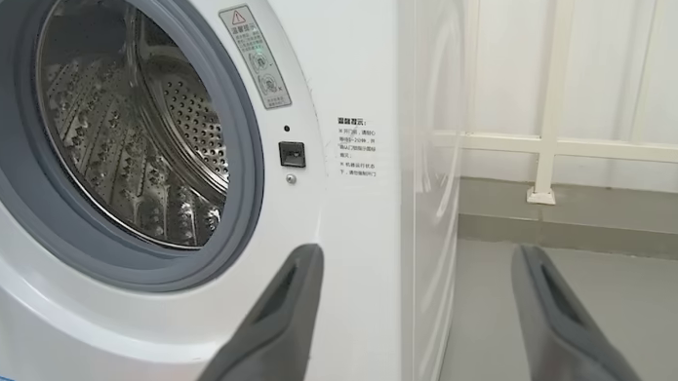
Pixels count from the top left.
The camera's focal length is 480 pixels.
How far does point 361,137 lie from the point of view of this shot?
38.4 cm
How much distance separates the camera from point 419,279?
50.1 cm
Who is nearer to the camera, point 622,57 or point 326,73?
point 326,73
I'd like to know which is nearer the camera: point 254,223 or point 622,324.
point 254,223
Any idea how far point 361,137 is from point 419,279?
19.2 cm
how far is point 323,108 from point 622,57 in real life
103.8 cm
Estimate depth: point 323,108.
38.3 cm
